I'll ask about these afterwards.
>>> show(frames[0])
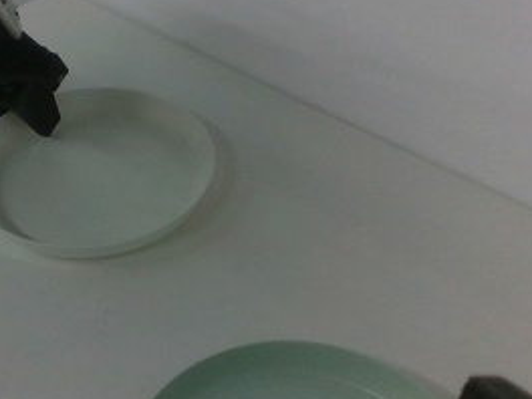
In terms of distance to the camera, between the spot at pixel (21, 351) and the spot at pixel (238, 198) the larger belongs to the spot at pixel (238, 198).
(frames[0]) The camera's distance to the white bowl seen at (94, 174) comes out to 26.4 in.
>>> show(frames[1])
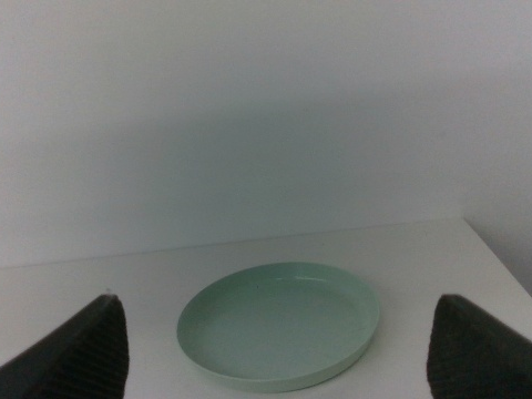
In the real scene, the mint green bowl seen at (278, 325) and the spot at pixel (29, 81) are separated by 16.2 in, point to point.
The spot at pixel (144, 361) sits 17.5 in from the camera.
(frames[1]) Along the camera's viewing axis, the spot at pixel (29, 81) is 23.3 in out.
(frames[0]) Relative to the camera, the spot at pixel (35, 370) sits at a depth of 21.0 in.
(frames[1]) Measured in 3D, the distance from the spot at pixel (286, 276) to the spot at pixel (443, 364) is 17.2 in.
